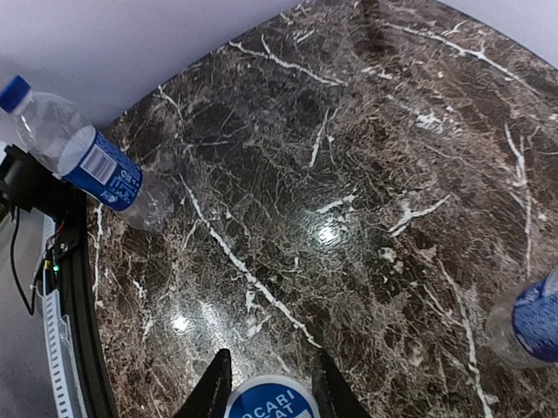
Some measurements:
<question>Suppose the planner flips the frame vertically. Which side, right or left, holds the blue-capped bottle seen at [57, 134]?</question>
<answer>left</answer>
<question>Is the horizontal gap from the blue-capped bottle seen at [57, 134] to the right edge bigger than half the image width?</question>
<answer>yes</answer>
